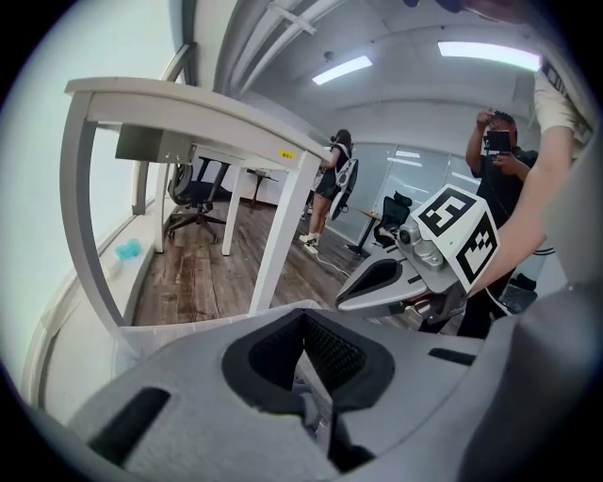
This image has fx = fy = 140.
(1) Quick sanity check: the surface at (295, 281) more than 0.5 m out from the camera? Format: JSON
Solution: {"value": true}
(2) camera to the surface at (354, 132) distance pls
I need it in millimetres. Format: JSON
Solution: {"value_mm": 3168}
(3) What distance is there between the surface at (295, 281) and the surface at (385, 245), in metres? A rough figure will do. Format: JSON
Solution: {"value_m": 1.54}
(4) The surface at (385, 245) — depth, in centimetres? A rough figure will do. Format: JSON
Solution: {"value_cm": 193}
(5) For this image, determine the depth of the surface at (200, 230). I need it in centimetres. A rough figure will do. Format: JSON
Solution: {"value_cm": 130}
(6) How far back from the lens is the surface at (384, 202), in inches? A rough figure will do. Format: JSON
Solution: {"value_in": 81}
